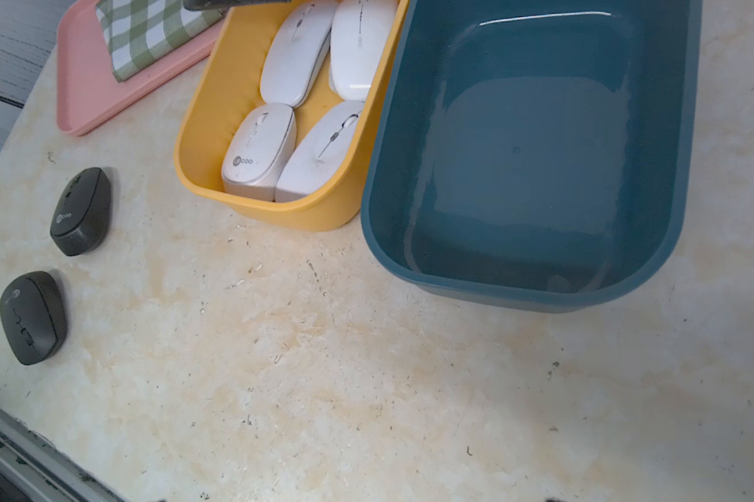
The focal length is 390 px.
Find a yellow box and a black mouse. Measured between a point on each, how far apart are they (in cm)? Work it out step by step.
Yellow box: pixel (228, 92), depth ≈ 33.4 cm
Black mouse: pixel (33, 312), depth ≈ 37.0 cm
Offset in the image plane ≈ 26.7 cm
Depth offset = 37.0 - 33.4 = 3.6 cm
Total distance = sqrt(offset in the image plane^2 + depth offset^2) = sqrt(26.7^2 + 3.6^2) = 26.9 cm
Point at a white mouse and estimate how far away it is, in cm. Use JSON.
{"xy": [366, 11], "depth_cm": 30.9}
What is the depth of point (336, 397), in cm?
27.7
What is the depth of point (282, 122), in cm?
32.7
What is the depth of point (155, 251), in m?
0.370
